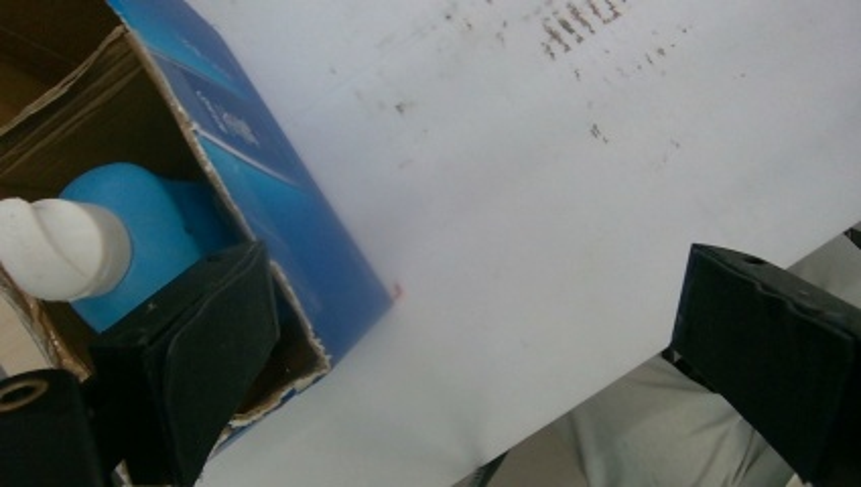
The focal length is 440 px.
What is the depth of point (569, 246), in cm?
32.2
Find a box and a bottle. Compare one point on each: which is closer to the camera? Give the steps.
Box: at (159, 65), depth ≈ 16.8 cm
Bottle: at (100, 244), depth ≈ 14.0 cm
Comparison: 14.0 < 16.8
Closer: bottle
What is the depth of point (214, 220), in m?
0.196
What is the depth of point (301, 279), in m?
0.185
